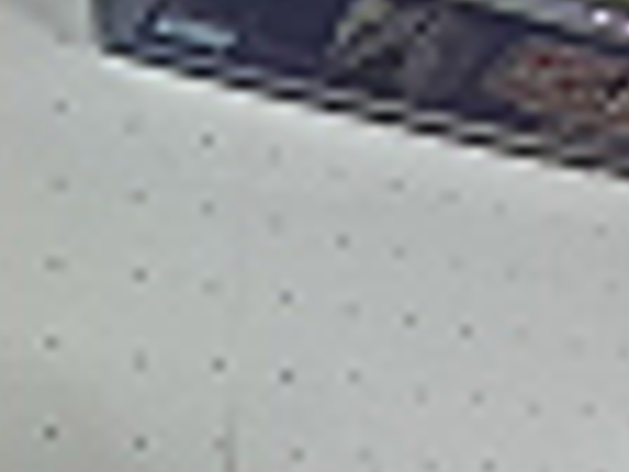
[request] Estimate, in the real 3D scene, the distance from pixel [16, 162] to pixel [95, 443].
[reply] approx. 3 in
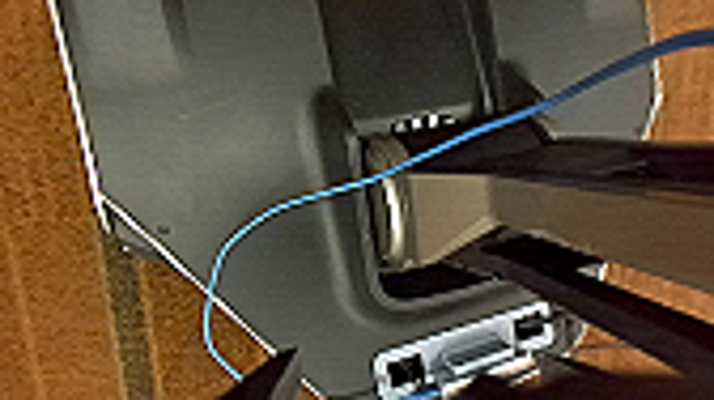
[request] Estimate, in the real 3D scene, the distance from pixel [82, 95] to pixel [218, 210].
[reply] approx. 6 in
